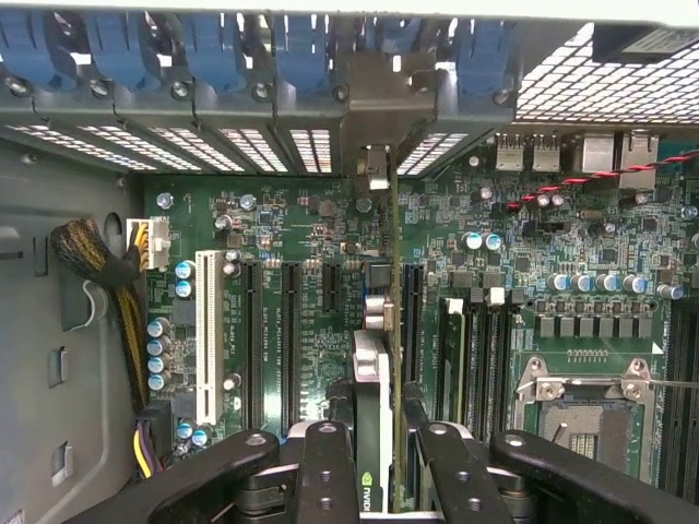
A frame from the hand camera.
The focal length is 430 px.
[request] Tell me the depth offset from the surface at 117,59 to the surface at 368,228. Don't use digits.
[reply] One hundred twenty-five millimetres
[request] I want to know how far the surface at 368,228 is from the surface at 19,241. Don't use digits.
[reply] One hundred forty-four millimetres
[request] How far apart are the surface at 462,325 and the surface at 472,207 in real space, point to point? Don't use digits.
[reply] Sixty-four millimetres
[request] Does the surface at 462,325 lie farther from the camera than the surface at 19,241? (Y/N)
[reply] Y
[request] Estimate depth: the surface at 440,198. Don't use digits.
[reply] Two hundred twenty millimetres
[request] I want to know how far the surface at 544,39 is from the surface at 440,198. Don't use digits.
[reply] One hundred sixteen millimetres
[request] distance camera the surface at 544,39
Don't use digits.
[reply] One hundred six millimetres
